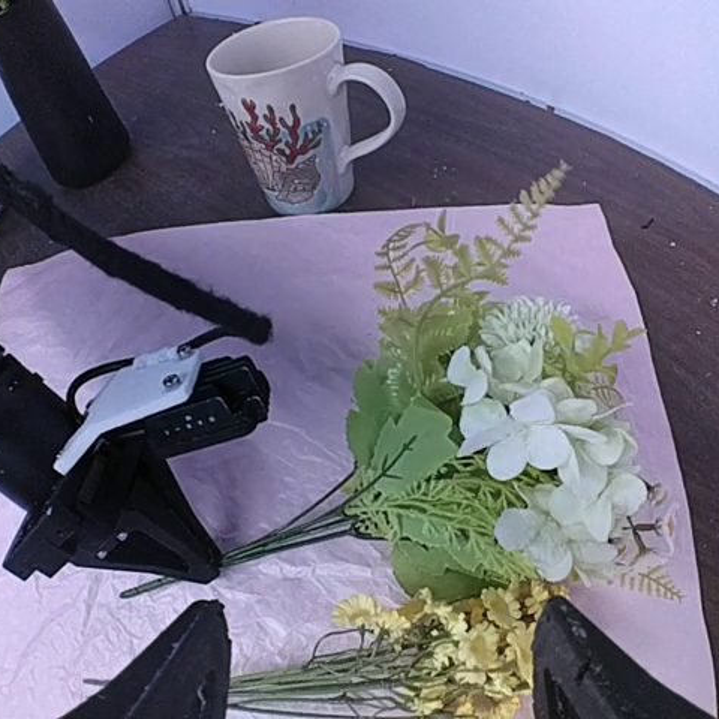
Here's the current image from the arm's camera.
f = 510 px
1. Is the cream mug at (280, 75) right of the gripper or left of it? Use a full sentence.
To line up with the cream mug at (280, 75), the gripper must shift left.
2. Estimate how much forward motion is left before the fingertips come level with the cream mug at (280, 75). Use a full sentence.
Depth-wise, along the approach, the cream mug at (280, 75) lies in front of the fingers by 10.1 in.
